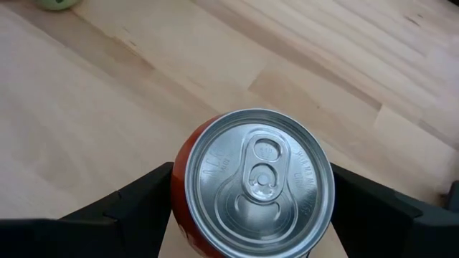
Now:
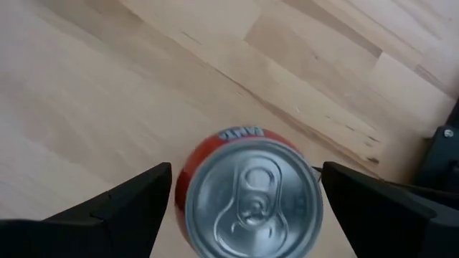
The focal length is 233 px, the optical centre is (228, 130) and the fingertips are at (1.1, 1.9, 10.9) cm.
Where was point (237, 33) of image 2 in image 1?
[241, 82]
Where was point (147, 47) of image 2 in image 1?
[155, 90]
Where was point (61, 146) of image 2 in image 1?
[52, 174]
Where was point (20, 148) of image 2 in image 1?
[10, 174]
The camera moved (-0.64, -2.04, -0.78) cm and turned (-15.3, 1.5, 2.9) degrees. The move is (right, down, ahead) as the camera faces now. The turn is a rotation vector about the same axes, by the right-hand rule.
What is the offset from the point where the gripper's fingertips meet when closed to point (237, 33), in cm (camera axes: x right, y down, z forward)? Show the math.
Same point in image 1: (241, 82)
Lens distortion: small
With the camera's turn undone = (241, 82) rotated by (15.3, -1.5, -2.9) degrees = (231, 11)
Shift in y = 11 - 33 = -22 px
Pixels from centre = 11 - 130 = -119 px
Depth = (focal length * move down - pixels from centre * move ahead) / shift = (233 * (-2.04) - (-119) * (-0.78)) / (-22) = (-475.32 - 92.82) / (-22) = -568.14 / (-22) = 25.8 cm
Right of the camera: about 1.0 cm
Down from the camera: about -10.9 cm
Offset = (right, down, depth) - fingertips = (1.0, -10.9, 25.8) - (1.1, 1.9, 10.9) = (-0.1, -12.8, 14.9) cm
Between the fingers? no
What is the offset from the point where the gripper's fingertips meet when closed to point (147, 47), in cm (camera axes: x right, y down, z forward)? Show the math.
Same point in image 1: (155, 90)
Lens distortion: small
With the camera's turn undone = (155, 90) rotated by (15.3, -1.5, -2.9) degrees = (138, 25)
Shift in y = 25 - 47 = -22 px
Pixels from centre = 25 - 130 = -105 px
Depth = (focal length * move down - pixels from centre * move ahead) / shift = (233 * (-2.04) - (-105) * (-0.78)) / (-22) = (-475.32 - 81.9) / (-22) = -557.22 / (-22) = 25.3 cm
Right of the camera = (x - centre x) * depth / focal length = (147 - 228) * 25.3 / 233 = -8.8 cm
Down from the camera = (y - centre y) * depth / focal length = (47 - 130) * 25.3 / 233 = -9.0 cm
Offset = (right, down, depth) - fingertips = (-8.8, -9.0, 25.3) - (1.1, 1.9, 10.9) = (-9.9, -10.9, 14.4) cm
Between the fingers? no
